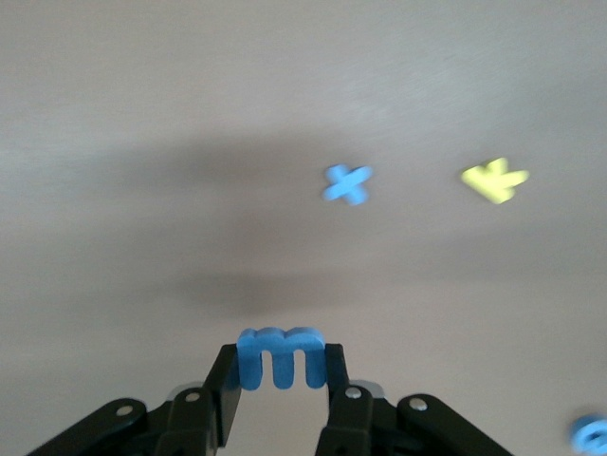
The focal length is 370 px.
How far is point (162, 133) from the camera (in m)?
0.237
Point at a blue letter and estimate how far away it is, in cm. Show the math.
Position in the image: (281, 358)
Endpoints: (281, 328), (282, 388)
Size in the image = √((282 - 281)² + (388 - 328)²) = 60 px
Physical size ≈ 2.5 cm
Depth = focal length · physical size / size in the image = 370 · 2.5 / 60 = 15.4 cm
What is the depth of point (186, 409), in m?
0.109
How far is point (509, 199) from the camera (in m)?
0.245
